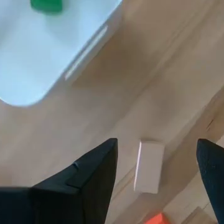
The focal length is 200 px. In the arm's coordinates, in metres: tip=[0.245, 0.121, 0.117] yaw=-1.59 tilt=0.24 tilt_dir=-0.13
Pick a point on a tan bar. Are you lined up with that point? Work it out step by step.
Tan bar: pixel (149, 166)
Where the gripper would land: (148, 117)
Gap right in the picture ≈ -0.001 m
Gap up in the picture ≈ -0.060 m
Picture right, in the arm's axes = (cos(yaw), sin(yaw)) = (cos(-1.59), sin(-1.59)) = (-0.019, -1.000)
Picture up, in the arm's axes = (-sin(yaw), cos(yaw)) = (1.000, -0.019)
Move = gap right × picture right + gap up × picture up = -0.001 × (-0.019, -1.000) + (-0.060) × (1.000, -0.019) = (-0.060, 0.002) m
New position = tip + move = (0.245, 0.121) + (-0.060, 0.002) = (0.185, 0.123) m
Length of the move = √((-0.060)² + 0.002²) = 0.060 m
Lined up (within 0.02 m)? 0.060 ≥ 0.02, so no
